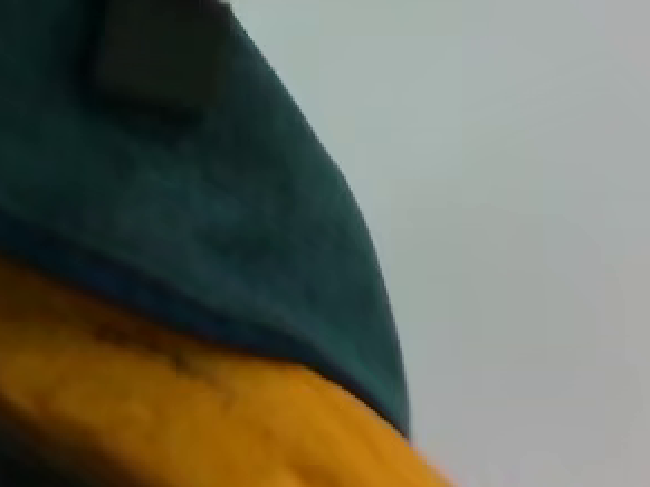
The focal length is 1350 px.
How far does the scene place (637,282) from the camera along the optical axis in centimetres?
40.7

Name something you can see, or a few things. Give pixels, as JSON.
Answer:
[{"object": "banana", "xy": [266, 481]}]

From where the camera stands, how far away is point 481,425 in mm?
417

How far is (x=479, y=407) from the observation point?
0.419m

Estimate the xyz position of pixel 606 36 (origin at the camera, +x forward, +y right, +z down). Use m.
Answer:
(0.442, 0.090, -0.067)

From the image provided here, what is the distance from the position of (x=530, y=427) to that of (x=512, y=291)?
0.142 ft

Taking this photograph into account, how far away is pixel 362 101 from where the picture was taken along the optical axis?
0.485 m

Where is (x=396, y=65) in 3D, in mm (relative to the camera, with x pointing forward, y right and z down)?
(483, 26, -63)

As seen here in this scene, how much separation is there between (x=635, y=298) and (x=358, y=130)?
0.396ft

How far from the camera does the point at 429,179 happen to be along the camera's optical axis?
0.458m

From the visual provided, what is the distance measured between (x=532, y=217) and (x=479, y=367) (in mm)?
50

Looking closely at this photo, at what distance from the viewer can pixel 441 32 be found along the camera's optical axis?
47.8 centimetres

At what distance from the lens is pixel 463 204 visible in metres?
0.448

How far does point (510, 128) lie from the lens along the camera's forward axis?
449 millimetres
